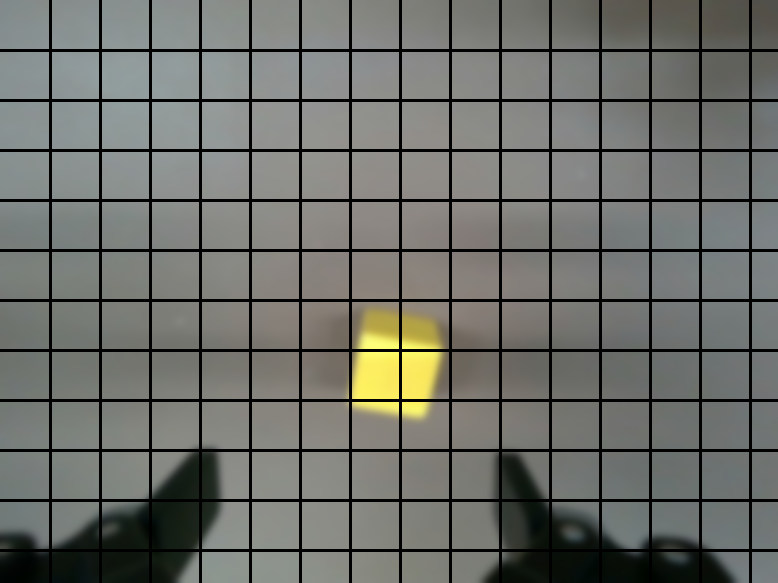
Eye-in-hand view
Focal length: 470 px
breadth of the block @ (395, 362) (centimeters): 5
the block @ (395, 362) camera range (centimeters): 28
